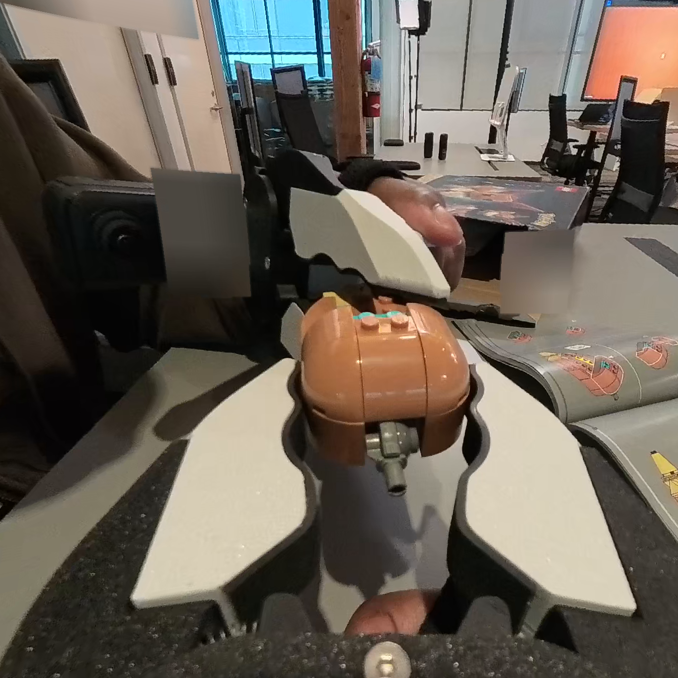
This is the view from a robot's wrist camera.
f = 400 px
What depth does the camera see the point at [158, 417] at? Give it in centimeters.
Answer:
30.8
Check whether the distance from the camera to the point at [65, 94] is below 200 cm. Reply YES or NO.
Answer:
YES.
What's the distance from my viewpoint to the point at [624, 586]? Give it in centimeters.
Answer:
5.4
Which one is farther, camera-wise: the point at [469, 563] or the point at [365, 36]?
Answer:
point at [365, 36]
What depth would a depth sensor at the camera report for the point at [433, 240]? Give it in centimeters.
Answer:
15.5
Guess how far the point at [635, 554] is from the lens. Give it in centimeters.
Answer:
5.9
